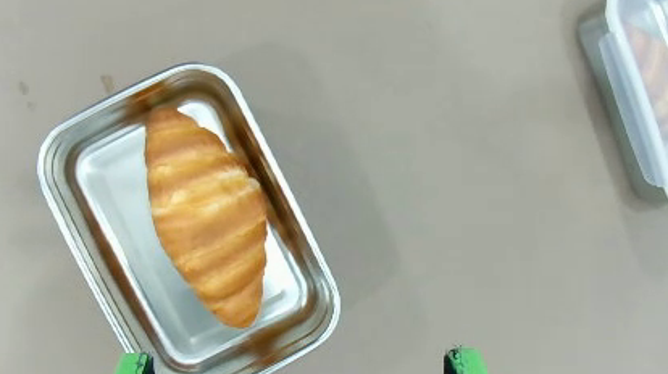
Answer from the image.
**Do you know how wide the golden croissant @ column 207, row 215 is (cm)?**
7.1

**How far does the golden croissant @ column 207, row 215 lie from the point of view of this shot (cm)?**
33.7

